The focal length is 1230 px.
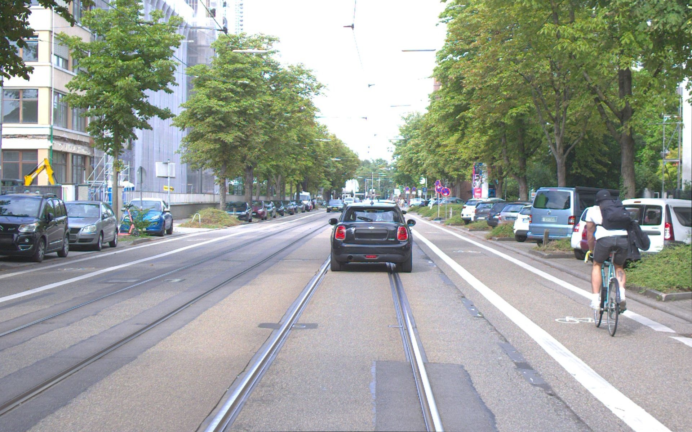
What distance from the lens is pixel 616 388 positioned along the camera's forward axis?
10465 mm

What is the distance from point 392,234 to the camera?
80.7ft

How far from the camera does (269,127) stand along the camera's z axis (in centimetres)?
7435

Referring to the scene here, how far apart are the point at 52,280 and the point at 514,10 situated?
882 inches

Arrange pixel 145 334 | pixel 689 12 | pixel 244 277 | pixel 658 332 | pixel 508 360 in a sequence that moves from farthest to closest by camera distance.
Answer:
pixel 244 277, pixel 689 12, pixel 658 332, pixel 145 334, pixel 508 360

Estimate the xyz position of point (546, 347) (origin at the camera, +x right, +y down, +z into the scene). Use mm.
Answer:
(2140, 1432, 13045)

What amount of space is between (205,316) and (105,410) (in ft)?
22.4

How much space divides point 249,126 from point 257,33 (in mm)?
6176

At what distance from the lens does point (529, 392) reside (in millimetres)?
10029

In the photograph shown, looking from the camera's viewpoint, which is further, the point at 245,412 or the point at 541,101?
the point at 541,101

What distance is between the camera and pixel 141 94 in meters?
41.3

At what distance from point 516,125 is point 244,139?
17495 mm

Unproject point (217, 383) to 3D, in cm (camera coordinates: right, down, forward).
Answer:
(-102, 138, 1000)

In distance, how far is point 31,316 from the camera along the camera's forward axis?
15.7m

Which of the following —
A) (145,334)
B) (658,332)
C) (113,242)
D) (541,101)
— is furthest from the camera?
(541,101)

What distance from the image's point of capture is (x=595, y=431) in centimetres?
844

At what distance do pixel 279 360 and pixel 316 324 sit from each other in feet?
10.8

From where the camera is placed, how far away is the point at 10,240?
28.9 meters

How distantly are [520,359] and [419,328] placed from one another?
9.39ft

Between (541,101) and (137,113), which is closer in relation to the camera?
(137,113)

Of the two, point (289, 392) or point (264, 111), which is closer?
point (289, 392)

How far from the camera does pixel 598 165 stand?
67635 mm

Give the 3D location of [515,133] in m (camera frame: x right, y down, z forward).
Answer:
(8.89, -4.02, 63.98)
